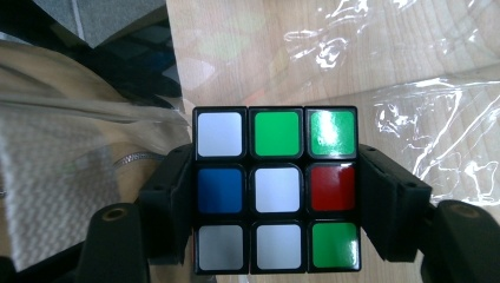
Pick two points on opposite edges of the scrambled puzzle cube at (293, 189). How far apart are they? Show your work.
Physical span ~ 5.5 cm
Edges: (196, 191), (355, 188)
Apparent span = sqrt((355 - 196)**2 + (191 - 188)**2) = 159 px
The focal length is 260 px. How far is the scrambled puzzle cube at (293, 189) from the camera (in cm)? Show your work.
Depth = focal length * physical span / apparent span = 260 * 5.5 / 159 = 9.0 cm
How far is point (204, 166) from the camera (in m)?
0.089
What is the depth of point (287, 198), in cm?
8.8
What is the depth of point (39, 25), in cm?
35.7
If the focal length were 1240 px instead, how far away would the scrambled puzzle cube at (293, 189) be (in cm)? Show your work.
Depth = focal length * physical span / apparent span = 1240 * 5.5 / 159 = 42.9 cm
